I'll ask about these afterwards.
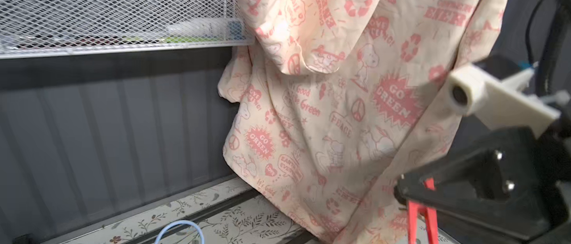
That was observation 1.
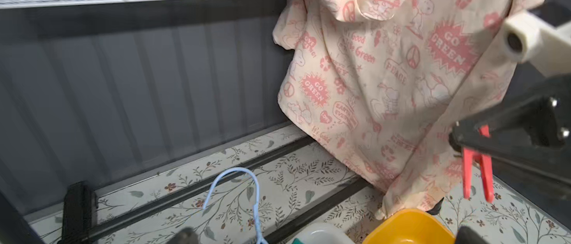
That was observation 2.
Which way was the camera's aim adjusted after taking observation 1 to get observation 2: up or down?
down

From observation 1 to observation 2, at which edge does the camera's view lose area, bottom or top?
top

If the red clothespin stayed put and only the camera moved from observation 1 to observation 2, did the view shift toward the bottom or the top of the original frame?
the bottom

